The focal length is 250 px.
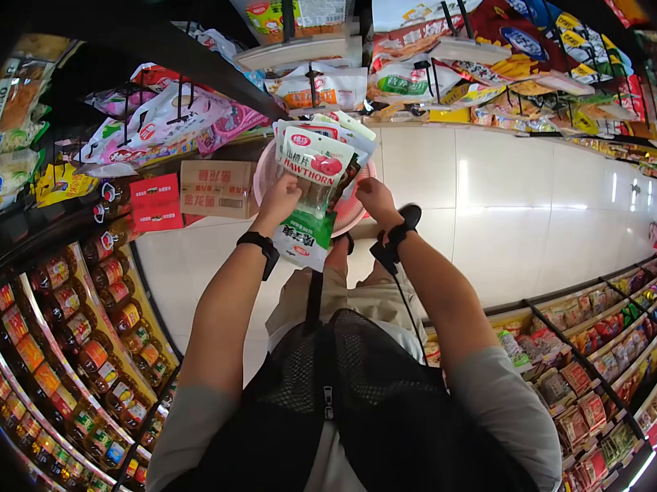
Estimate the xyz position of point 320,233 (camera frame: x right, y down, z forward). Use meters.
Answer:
(-0.021, -0.034, 0.685)

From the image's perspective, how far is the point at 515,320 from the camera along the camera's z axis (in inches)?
55.33

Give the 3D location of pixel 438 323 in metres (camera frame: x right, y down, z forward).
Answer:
(0.163, 0.116, 0.341)

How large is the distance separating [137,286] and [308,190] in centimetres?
142.4

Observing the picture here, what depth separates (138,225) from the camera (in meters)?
1.07

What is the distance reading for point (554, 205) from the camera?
123.4cm

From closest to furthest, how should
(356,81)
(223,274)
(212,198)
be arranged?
(223,274), (356,81), (212,198)

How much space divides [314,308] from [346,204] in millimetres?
349

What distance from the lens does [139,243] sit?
1.36 meters

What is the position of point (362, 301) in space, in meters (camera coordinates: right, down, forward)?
(0.086, 0.140, 0.622)

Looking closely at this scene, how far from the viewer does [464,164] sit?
51.18 inches

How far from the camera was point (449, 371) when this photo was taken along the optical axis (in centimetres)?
25.6

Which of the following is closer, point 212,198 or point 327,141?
point 327,141

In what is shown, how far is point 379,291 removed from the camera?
2.232ft

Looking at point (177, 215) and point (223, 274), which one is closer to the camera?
point (223, 274)

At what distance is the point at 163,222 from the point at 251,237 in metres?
0.98

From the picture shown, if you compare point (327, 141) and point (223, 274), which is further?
point (327, 141)

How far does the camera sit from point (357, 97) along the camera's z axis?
0.61 m

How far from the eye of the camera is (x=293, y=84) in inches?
21.07

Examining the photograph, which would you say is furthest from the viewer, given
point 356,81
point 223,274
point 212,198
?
point 212,198

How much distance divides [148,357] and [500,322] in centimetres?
242.3

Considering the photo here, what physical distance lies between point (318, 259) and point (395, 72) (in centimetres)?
52.3

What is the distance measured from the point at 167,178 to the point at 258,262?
37.19 inches
